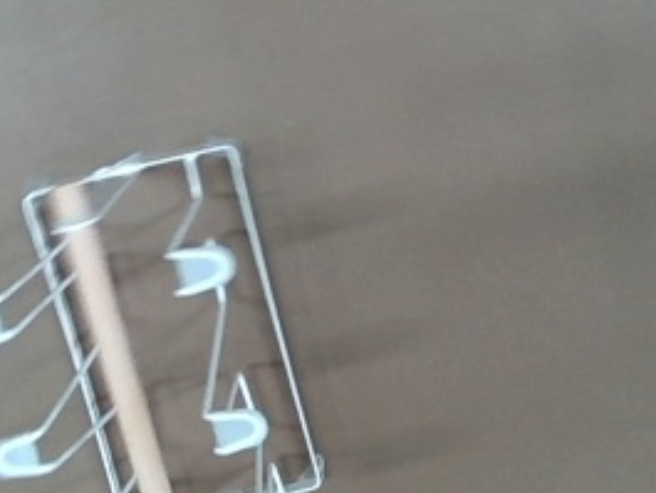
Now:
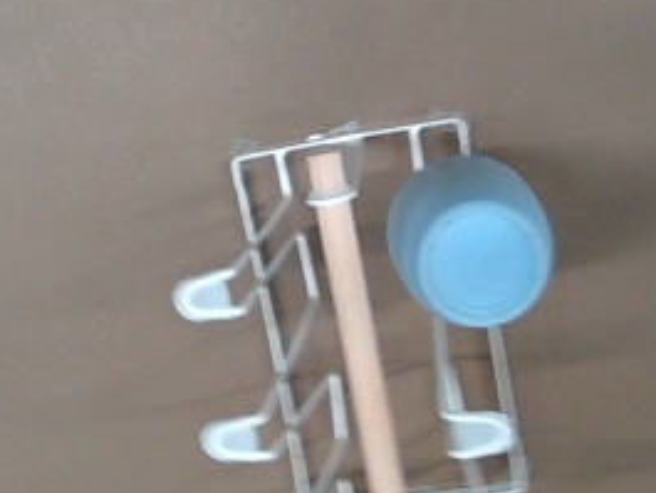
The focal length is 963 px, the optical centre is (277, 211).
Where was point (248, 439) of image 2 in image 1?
[30, 454]
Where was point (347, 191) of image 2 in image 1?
[91, 217]
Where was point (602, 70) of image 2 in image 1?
[356, 95]
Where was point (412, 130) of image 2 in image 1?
[187, 158]
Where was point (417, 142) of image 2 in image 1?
[193, 169]
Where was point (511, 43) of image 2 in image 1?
[273, 75]
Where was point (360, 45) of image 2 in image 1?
[136, 84]
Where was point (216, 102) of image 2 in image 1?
[6, 143]
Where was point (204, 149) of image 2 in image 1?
out of view
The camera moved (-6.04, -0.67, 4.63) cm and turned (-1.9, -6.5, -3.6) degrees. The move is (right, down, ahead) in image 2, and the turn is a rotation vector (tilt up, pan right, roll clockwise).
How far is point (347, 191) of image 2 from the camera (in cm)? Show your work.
Same point in image 1: (91, 217)
Lens distortion: small
Corrected for the turn = (91, 217) rotated by (1.9, 6.5, 3.6) degrees = (203, 177)
Shift in x = 203 - 347 = -144 px
Pixels from centre = 203 - 277 = -74 px
Depth = (focal length * move right - pixels from centre * move ahead) / shift = (963 * (-6.04) - (-74) * 4.63) / (-144) = (-5816.52 - (-342.62)) / (-144) = -5473.9 / (-144) = 38.0 cm
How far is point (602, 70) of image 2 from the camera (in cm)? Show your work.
Same point in image 1: (356, 95)
Lens distortion: small
Corrected for the turn = (356, 95) rotated by (1.9, 6.5, 3.6) degrees = (476, 69)
Shift in x = 476 - 602 = -126 px
Pixels from centre = 476 - 277 = 199 px
Depth = (focal length * move right - pixels from centre * move ahead) / shift = (963 * (-6.04) - 199 * 4.63) / (-126) = (-5816.52 - 921.37) / (-126) = -6737.89 / (-126) = 53.5 cm
